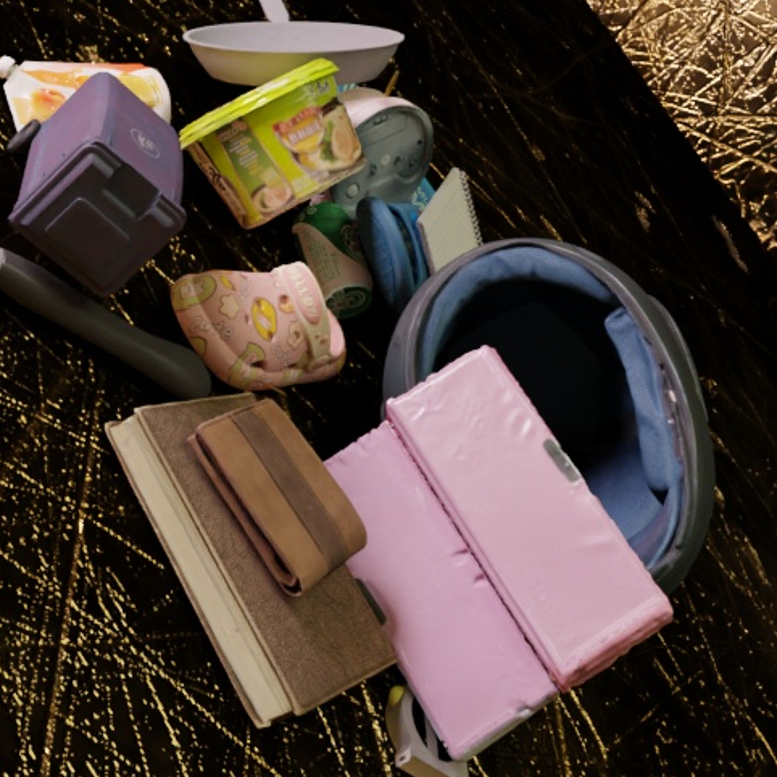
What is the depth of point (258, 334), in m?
1.06
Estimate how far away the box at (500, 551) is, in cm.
99.6
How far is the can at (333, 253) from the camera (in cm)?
126.8
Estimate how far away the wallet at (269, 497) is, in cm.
94.1
